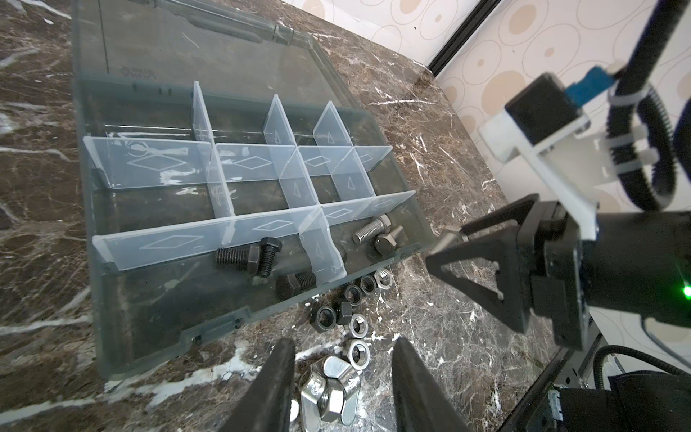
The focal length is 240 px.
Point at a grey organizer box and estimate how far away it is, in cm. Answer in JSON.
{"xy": [135, 162], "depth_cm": 17.8}
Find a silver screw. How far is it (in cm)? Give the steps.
Location: (380, 225)
Edges: (352, 240), (390, 221)
Apparent span = sqrt((390 - 352)**2 + (240 - 221)**2) = 42 px
True span ~ 5.2 cm
Depth = focal length * true span / apparent span = 240 * 5.2 / 42 = 29.7 cm
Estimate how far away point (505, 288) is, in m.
0.16
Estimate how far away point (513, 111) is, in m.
0.15
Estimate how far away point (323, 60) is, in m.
0.43
